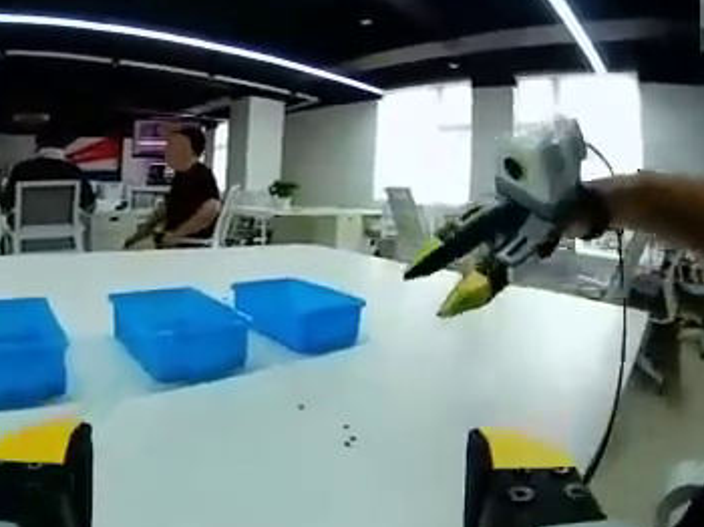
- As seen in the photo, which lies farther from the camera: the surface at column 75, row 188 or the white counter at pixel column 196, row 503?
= surface at column 75, row 188
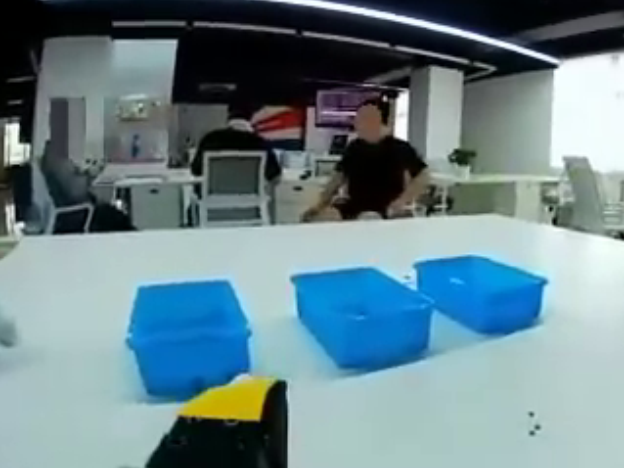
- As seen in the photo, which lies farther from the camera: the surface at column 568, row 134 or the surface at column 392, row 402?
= surface at column 568, row 134
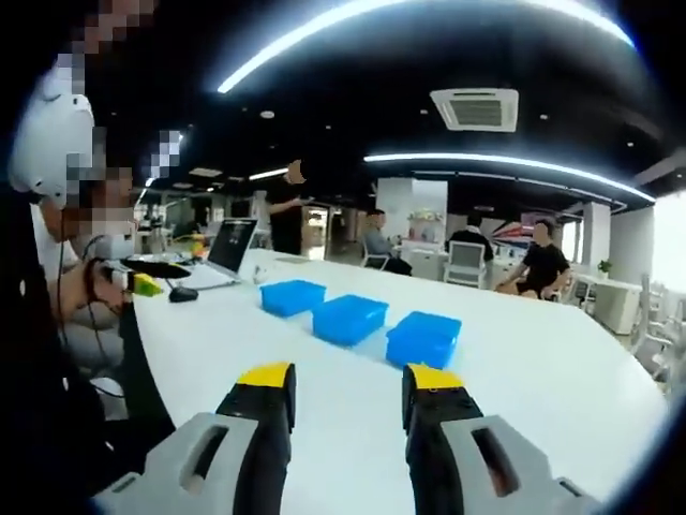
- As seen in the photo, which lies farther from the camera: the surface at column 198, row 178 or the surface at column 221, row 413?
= surface at column 198, row 178
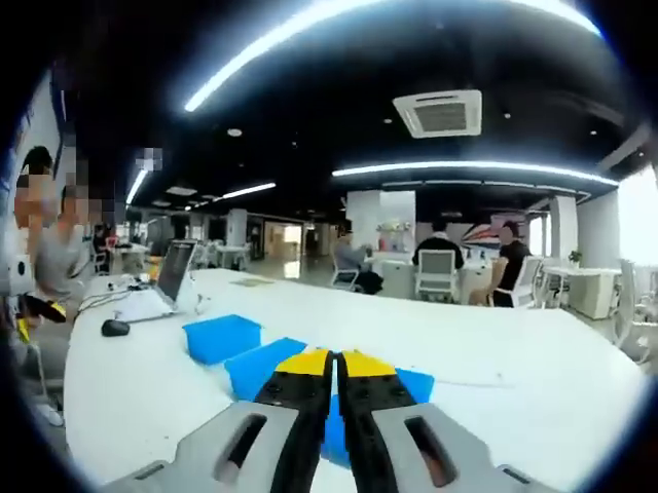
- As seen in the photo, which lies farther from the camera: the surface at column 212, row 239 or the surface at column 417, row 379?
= surface at column 212, row 239
